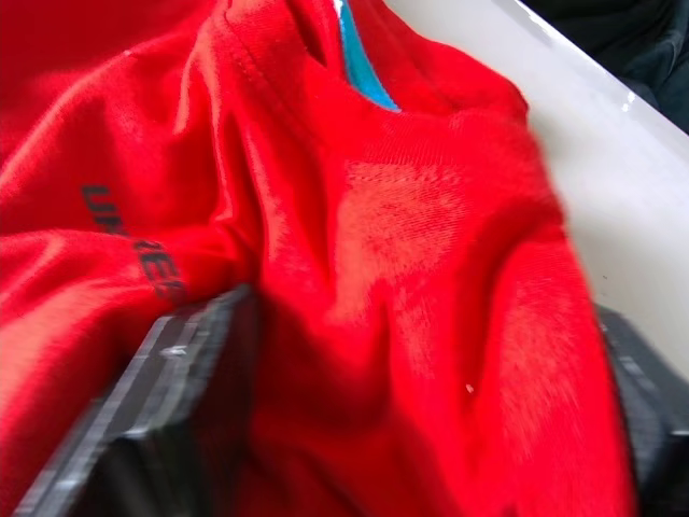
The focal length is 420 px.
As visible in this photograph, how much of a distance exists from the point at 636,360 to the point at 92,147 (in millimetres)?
117

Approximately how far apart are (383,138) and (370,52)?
0.120 feet

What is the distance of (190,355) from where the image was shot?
0.212ft

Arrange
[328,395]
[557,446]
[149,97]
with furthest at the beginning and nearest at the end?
[149,97] → [328,395] → [557,446]

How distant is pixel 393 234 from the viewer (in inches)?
3.19

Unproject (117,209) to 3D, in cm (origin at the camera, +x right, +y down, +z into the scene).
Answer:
(-5.2, -1.2, 9.7)

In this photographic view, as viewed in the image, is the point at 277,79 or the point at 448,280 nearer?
the point at 448,280

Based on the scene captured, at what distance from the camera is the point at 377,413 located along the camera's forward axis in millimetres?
82

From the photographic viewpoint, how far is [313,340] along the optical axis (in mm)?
86

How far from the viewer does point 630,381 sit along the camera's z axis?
0.200ft

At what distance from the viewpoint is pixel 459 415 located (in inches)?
2.83

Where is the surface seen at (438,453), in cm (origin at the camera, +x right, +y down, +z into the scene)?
(1.7, 3.4, 7.3)

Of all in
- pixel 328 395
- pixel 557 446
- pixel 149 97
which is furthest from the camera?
pixel 149 97

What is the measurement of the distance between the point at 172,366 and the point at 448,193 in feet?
0.18

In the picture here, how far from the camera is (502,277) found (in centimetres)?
7.6

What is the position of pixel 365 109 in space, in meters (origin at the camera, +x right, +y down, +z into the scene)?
(0.005, -0.034, 0.095)

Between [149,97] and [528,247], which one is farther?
[149,97]

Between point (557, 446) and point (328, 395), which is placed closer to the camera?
point (557, 446)

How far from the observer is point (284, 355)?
0.09 meters

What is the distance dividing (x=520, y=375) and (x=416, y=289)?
22 millimetres

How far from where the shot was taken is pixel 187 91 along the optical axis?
105 millimetres

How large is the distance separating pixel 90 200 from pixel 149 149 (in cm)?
1.8

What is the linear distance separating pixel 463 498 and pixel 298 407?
3.5 cm
